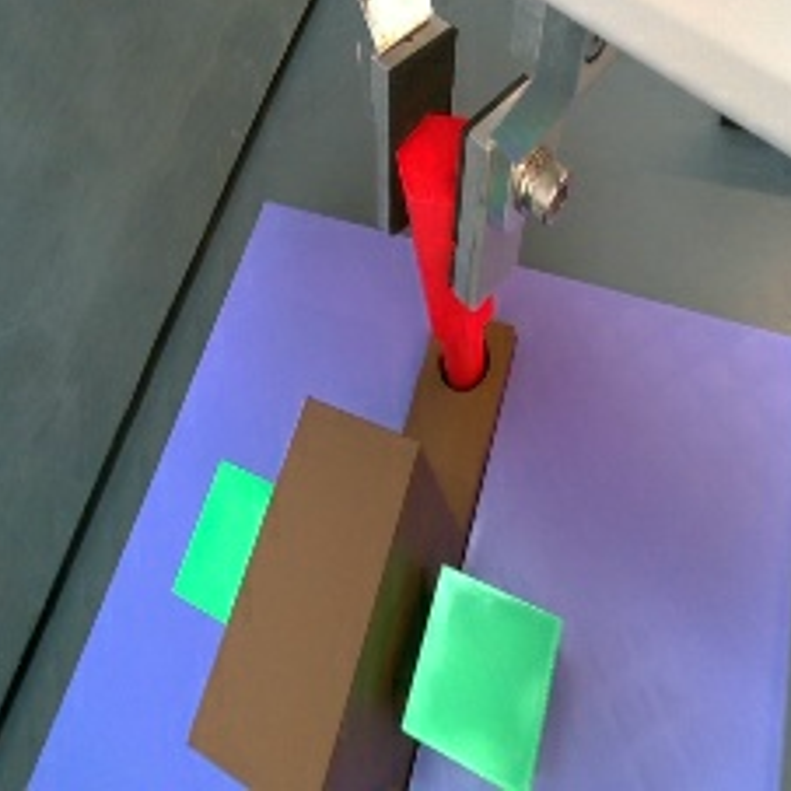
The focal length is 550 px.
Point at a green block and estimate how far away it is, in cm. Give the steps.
Position in the image: (484, 677)
Endpoints: (417, 663), (546, 696)
Apparent size = sqrt((546 - 417)**2 + (696 - 663)**2) = 133 px
True size ~ 3.0 cm
Depth = focal length * true size / apparent size = 550 * 3.0 / 133 = 12.4 cm
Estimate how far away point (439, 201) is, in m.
0.134
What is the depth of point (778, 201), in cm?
26.5
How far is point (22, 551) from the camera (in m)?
0.271
